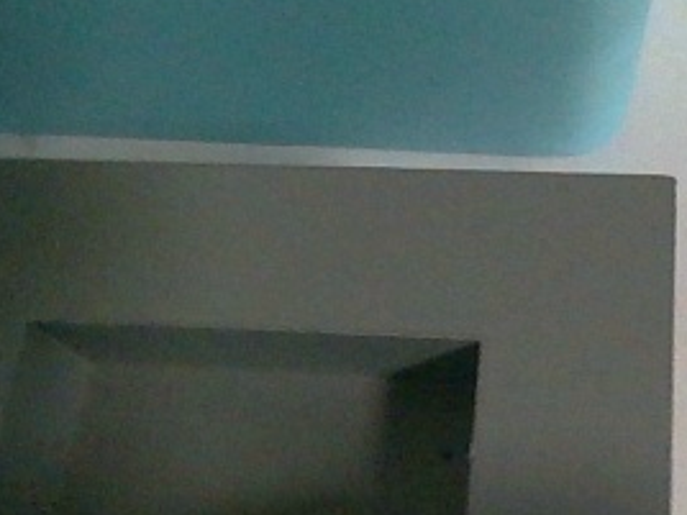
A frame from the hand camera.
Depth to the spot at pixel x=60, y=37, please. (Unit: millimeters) about 183mm
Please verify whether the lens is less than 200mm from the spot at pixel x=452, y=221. yes
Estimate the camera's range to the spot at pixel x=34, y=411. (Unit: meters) about 0.11m
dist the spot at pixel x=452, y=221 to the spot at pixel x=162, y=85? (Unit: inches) about 4in
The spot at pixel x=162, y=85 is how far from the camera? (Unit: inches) about 8in
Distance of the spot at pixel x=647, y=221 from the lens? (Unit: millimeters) about 104mm
